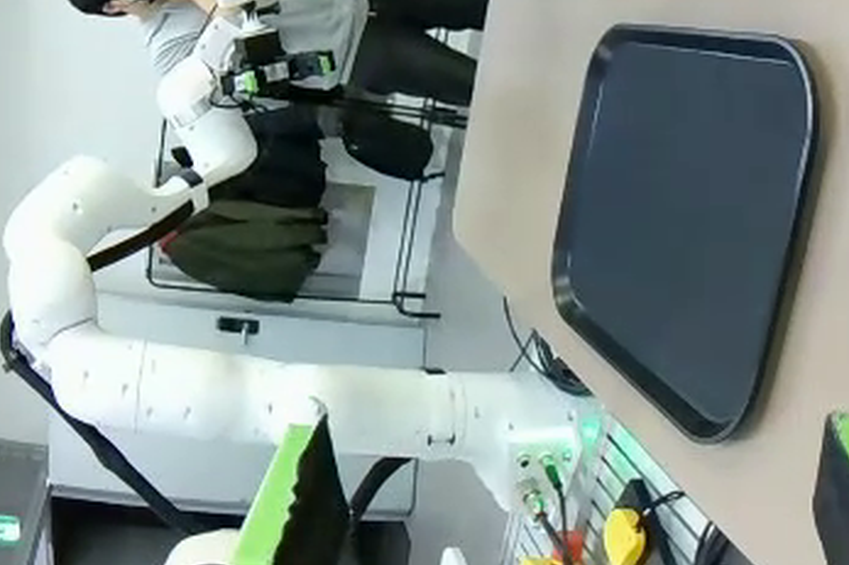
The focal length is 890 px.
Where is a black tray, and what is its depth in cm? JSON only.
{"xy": [696, 130], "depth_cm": 63.0}
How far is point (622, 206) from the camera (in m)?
0.73
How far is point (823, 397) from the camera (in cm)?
47.1
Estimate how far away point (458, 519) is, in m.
3.85
